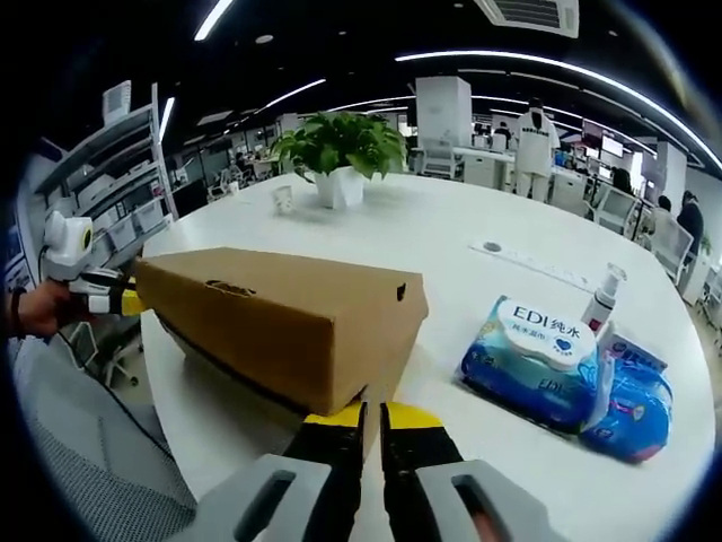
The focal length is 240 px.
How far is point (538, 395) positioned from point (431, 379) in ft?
0.361

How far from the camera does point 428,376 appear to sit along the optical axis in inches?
9.02

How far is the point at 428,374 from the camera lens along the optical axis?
0.232 metres

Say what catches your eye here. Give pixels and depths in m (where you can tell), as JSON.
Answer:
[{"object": "potted plant", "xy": [339, 153], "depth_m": 0.555}, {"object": "small bottle", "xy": [604, 299]}, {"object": "small glass", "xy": [282, 200]}, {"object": "table", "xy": [451, 237], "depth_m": 0.482}, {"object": "box", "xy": [282, 316], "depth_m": 0.083}, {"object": "blue pack", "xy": [637, 407]}]

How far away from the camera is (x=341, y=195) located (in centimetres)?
65.4

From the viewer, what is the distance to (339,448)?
0.065m

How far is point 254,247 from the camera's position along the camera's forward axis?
517 millimetres

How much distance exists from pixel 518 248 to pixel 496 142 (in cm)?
518.3

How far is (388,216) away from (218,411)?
0.560 meters

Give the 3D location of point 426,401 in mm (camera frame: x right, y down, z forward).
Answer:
(51, 104, 206)

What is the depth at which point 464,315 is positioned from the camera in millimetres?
295

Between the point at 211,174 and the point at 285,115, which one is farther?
the point at 285,115

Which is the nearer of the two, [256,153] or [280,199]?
[280,199]

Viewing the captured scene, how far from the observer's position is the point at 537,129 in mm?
1590

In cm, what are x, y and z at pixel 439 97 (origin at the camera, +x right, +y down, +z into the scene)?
(143.7, -423.1, 378.2)

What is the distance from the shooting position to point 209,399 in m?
0.208

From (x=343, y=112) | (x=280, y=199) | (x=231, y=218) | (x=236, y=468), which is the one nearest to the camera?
(x=236, y=468)

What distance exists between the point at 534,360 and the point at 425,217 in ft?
1.601
